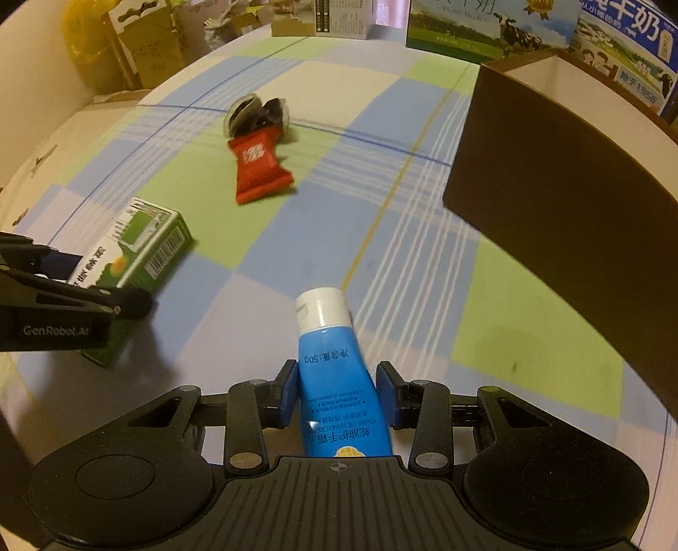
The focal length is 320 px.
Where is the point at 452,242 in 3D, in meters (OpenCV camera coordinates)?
(0.082, -0.037, 0.217)

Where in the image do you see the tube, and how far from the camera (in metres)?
(339, 381), 0.128 metres

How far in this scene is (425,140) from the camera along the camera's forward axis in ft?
0.91

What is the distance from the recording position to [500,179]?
17.7 cm

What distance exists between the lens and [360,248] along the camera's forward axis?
213 millimetres

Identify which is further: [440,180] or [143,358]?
[440,180]

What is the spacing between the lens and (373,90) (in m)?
0.33

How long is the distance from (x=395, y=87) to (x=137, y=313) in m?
0.37

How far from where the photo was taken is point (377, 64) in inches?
14.61

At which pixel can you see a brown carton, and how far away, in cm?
[563, 169], 13.5 cm

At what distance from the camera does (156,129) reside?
0.30m

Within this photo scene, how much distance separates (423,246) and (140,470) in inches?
8.11

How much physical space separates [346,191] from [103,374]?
22.4cm

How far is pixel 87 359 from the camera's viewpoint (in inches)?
6.54

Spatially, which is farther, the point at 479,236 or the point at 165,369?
the point at 479,236

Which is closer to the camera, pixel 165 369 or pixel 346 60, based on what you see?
pixel 165 369

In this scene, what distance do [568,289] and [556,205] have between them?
0.07m

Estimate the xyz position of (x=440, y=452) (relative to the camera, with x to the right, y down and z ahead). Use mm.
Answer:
(22, 34, 60)

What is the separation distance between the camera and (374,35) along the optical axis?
448 millimetres
